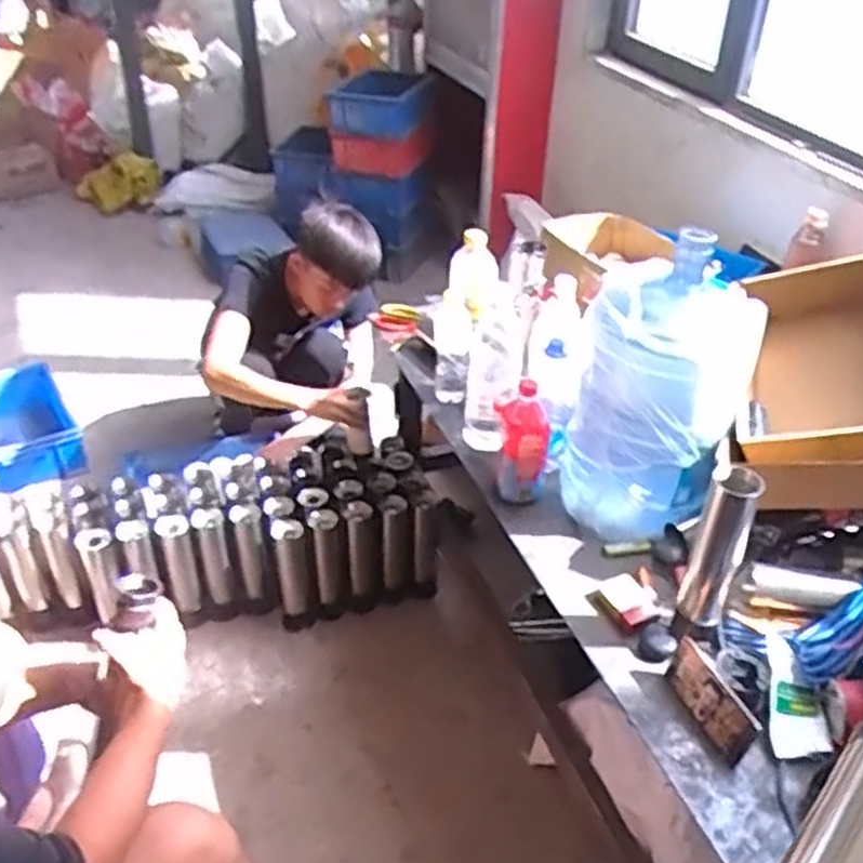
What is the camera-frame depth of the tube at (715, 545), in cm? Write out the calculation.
Opposite edges: (745, 465), (692, 626)
Physical span across the line of sight ≈ 23.4 cm
Span in pixels = √((745 - 692)² + (626 - 465)²) = 169 px
Focal length ≈ 850 px
Distance from the camera = focal length × physical span / span in pixels = 850 × 23.4 / 169 = 117.7 cm
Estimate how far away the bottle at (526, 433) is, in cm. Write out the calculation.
Opposite edges: (522, 378), (524, 503)
Physical span across the line of sight ≈ 21.3 cm
Span in pixels = √((524 - 522)² + (503 - 378)²) = 125 px
Distance from the camera = focal length × physical span / span in pixels = 850 × 21.3 / 125 = 144.8 cm
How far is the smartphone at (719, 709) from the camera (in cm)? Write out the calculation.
Opposite edges: (675, 653), (748, 750)
Physical span across the line of sight ≈ 16.1 cm
Span in pixels = √((748 - 675)² + (750 - 653)²) = 121 px
Distance from the camera = focal length × physical span / span in pixels = 850 × 16.1 / 121 = 113.1 cm
